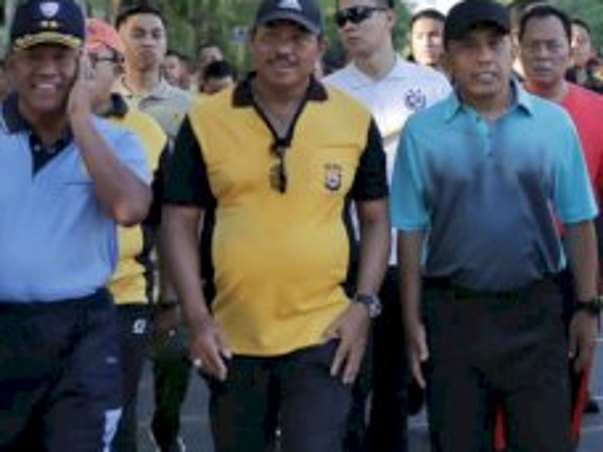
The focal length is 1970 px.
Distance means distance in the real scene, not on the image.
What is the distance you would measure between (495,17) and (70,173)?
1607 mm

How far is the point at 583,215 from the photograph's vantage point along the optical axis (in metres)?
6.57

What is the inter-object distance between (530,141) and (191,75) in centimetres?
1296

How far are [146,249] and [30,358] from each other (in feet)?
7.85

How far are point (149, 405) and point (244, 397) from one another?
6.01 meters

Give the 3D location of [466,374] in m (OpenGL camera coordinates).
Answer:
(0.54, -0.48, -6.45)

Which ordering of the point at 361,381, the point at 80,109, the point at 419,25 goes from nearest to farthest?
1. the point at 80,109
2. the point at 361,381
3. the point at 419,25

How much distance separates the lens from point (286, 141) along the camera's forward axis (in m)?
6.08

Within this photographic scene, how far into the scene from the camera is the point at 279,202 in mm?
6060

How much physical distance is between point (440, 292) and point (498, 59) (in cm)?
80

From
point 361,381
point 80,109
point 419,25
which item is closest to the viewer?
point 80,109

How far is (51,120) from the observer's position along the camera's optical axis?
5.83 m

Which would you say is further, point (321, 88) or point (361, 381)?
point (361, 381)

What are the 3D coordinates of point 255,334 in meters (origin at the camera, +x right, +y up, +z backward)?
(-0.14, -0.33, -6.09)

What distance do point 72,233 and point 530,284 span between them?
1569 mm

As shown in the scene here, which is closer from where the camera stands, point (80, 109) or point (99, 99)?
point (80, 109)

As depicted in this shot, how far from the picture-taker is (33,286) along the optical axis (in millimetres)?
5727

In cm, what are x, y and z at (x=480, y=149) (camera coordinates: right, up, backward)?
(59, 25, -650)

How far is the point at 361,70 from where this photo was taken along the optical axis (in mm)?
8413

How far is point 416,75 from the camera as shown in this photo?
27.6ft

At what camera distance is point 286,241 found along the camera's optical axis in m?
6.04

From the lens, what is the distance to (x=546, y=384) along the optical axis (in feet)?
21.2
